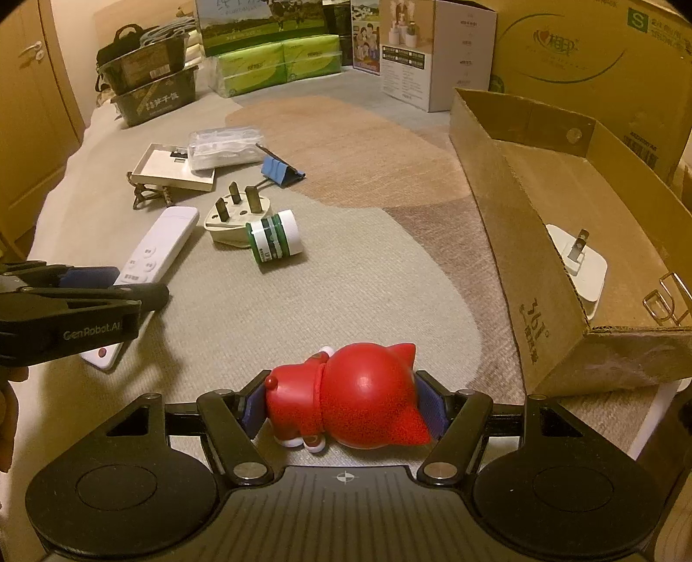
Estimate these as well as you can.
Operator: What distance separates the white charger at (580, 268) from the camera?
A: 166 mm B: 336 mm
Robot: A: 166 mm
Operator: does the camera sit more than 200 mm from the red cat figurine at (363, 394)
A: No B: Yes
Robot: A: No
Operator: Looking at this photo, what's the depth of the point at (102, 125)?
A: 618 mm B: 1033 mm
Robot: A: 618 mm
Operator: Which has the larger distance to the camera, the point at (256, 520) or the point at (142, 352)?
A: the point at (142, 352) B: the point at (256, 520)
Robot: A: the point at (142, 352)
